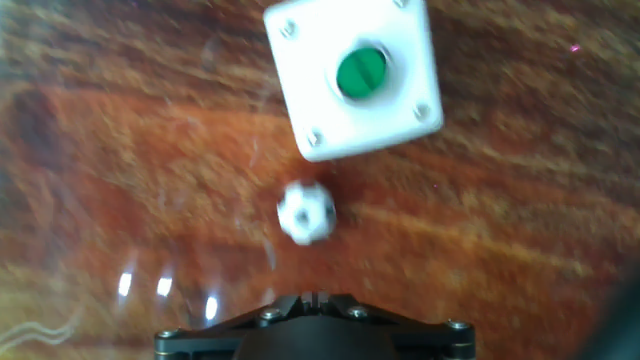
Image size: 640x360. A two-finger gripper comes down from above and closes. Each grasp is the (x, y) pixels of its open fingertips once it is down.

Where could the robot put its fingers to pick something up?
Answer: [[260, 209], [347, 206]]

